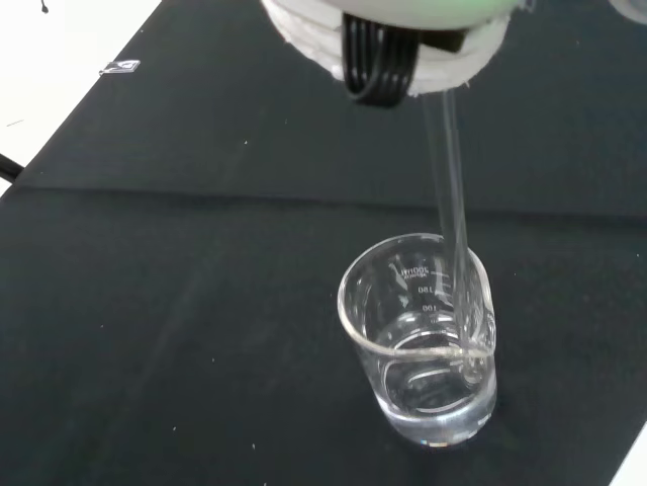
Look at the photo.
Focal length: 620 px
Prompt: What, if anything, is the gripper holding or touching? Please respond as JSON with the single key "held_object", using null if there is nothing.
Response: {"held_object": "clear rod"}

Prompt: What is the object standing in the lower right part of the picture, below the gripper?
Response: It is a clear glass beaker.

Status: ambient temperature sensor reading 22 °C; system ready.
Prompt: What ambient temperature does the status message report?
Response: The reported ambient temperature is 22 °C.

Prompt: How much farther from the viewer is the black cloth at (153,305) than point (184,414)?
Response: 2.5 in

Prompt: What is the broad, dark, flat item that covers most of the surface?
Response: A black cloth

